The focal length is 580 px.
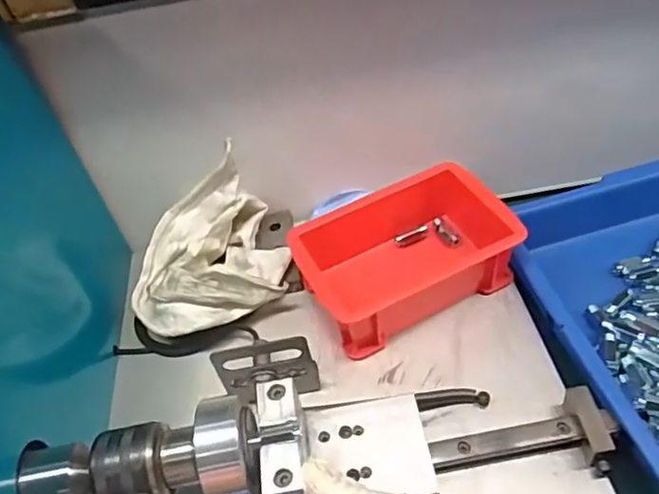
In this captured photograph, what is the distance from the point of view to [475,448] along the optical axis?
0.343m

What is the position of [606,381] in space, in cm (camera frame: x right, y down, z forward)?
(16.9, 8.2, 35.4)

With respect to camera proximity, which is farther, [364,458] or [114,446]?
[364,458]

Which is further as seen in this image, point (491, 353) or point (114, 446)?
point (491, 353)

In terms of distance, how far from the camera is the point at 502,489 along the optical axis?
335 mm

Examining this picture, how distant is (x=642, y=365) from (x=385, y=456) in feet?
0.612

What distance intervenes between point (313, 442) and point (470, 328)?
0.479 feet

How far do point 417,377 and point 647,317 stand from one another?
0.169m

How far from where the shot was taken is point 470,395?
37.3cm

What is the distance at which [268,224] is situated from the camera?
498mm

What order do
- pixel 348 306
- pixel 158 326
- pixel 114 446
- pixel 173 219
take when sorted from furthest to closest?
pixel 173 219
pixel 158 326
pixel 348 306
pixel 114 446

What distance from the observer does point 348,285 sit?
0.397m

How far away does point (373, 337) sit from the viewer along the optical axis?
40.5 centimetres

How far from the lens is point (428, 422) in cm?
37.2

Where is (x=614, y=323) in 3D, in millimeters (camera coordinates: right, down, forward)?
(202, 54, 412)

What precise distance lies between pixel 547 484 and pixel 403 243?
203mm

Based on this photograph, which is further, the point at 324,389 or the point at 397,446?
the point at 324,389

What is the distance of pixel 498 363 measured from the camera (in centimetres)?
39.3

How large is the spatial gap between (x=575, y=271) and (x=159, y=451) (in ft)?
1.119

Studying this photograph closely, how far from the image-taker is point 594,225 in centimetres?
48.6

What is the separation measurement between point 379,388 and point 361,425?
5.6 centimetres

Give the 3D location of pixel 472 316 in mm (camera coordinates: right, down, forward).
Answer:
(104, 51, 423)

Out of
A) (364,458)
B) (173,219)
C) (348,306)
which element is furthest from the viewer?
(173,219)
